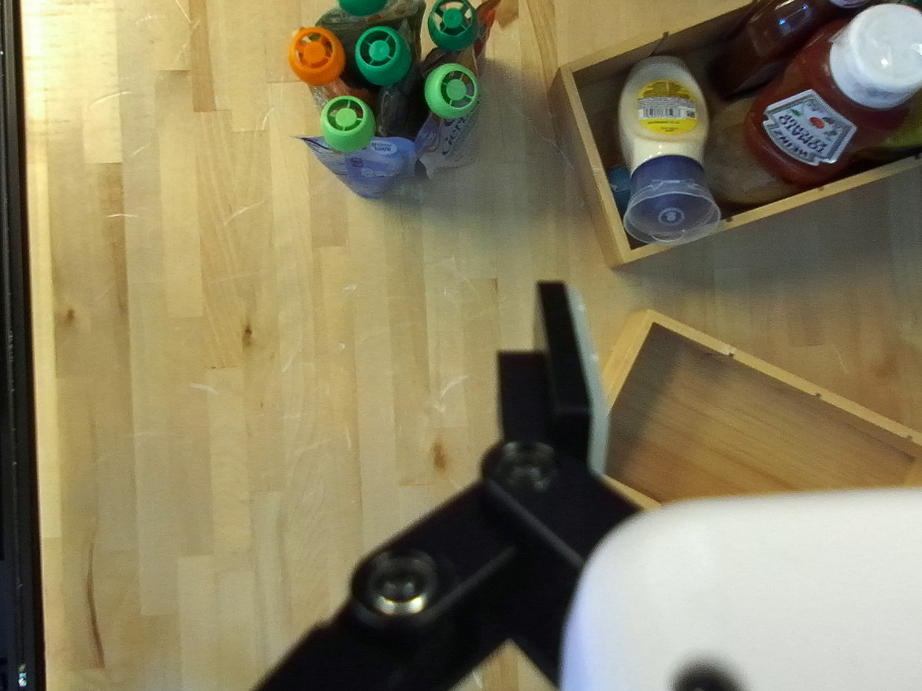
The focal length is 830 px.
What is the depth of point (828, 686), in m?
0.06
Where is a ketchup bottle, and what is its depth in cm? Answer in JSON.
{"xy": [823, 103], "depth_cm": 49.4}
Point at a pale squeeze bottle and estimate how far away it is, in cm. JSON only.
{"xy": [665, 143], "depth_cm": 55.4}
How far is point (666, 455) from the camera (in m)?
0.63
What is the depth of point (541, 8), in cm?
64.5
